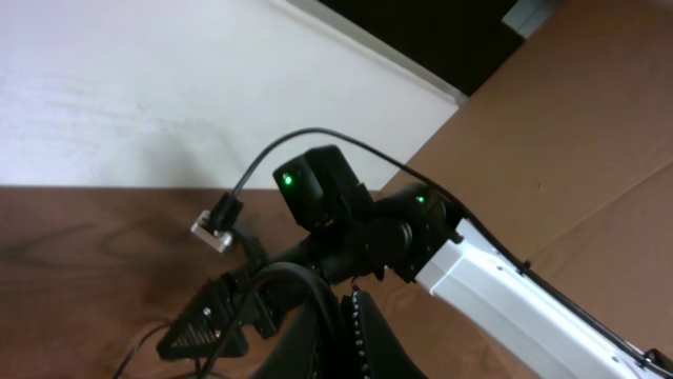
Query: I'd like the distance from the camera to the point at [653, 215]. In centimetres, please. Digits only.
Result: 71.1
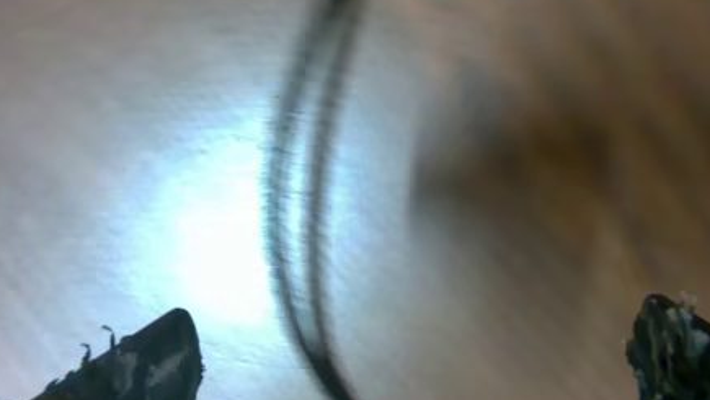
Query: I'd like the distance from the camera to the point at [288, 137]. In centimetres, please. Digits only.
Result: 15.1
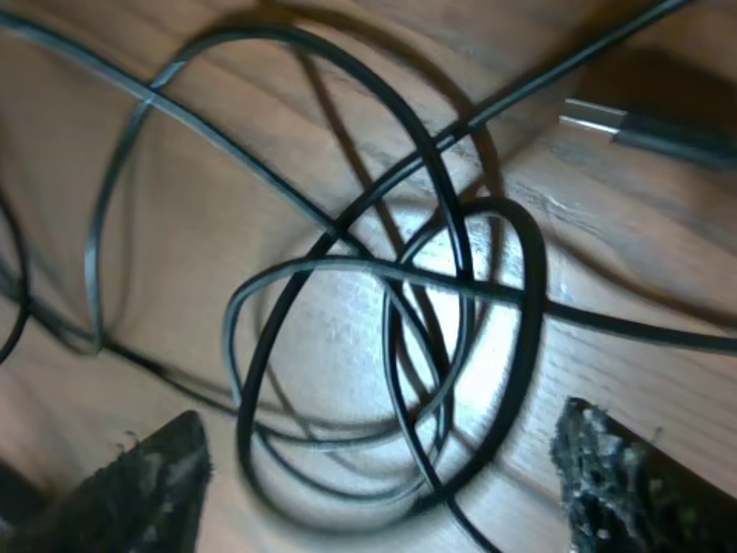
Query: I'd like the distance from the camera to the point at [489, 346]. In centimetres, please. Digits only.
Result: 16.5
